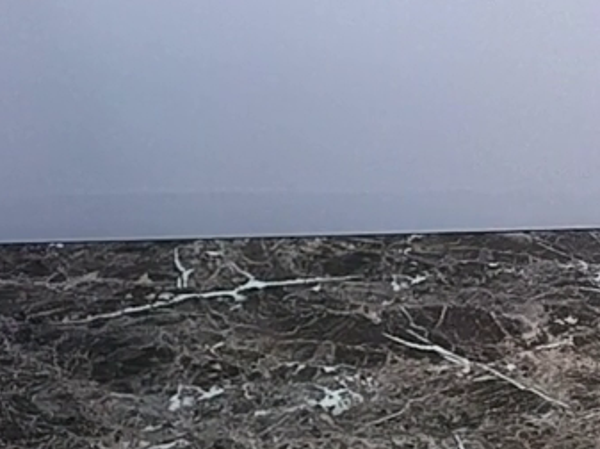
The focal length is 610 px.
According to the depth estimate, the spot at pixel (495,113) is 660 millimeters from the camera.
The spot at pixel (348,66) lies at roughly 608 millimeters from the camera.
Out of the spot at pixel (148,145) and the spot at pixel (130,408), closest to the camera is the spot at pixel (130,408).
